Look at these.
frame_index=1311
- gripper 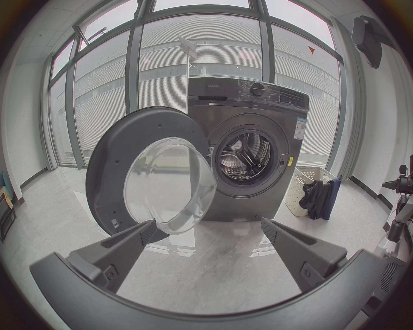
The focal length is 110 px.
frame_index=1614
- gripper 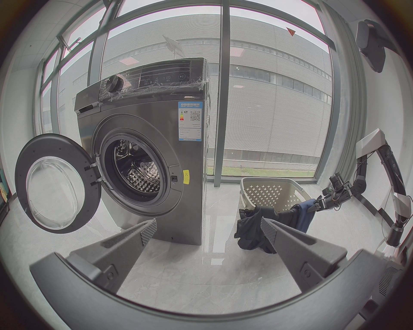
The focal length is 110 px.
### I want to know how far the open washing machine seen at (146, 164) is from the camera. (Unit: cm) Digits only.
68.2

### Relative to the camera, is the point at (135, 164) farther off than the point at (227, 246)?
Yep

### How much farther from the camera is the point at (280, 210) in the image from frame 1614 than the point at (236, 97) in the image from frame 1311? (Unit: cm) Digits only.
25.8

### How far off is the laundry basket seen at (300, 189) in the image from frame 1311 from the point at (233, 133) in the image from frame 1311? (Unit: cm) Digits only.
68.5

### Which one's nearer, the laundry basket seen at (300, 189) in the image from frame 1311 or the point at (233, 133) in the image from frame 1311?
point at (233, 133) in the image from frame 1311

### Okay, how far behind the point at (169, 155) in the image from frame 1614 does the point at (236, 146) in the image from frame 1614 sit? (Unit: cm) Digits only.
77.2

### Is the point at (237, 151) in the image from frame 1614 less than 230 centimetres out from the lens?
Yep

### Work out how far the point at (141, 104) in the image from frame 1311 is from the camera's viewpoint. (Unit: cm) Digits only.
110.7

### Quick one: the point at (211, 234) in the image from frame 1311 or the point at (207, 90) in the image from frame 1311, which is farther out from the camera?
point at (211, 234) in the image from frame 1311

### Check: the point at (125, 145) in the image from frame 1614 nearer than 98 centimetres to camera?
Yep

